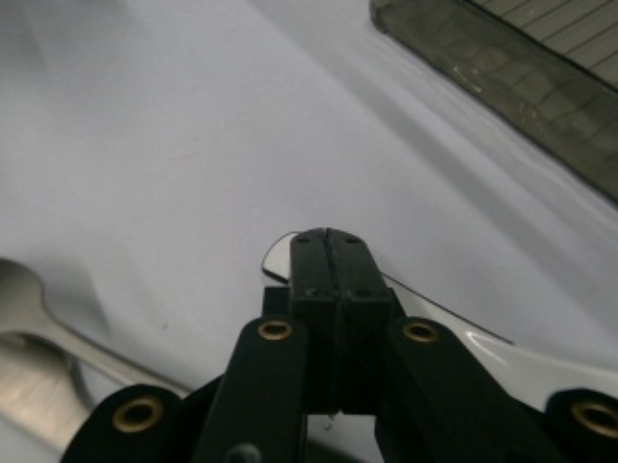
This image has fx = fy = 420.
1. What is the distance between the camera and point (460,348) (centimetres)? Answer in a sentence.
The distance between the lens and point (460,348) is 6.8 cm.
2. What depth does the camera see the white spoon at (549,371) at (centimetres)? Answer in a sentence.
The white spoon at (549,371) is at a depth of 8.7 cm.
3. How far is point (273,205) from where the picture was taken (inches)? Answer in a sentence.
The depth of point (273,205) is 5.5 in.
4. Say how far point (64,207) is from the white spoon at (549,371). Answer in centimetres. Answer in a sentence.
A string stretched from point (64,207) to the white spoon at (549,371) would measure 15.6 cm.
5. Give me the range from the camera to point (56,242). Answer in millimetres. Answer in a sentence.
The camera sees point (56,242) at a depth of 141 mm.
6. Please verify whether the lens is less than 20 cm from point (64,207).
yes
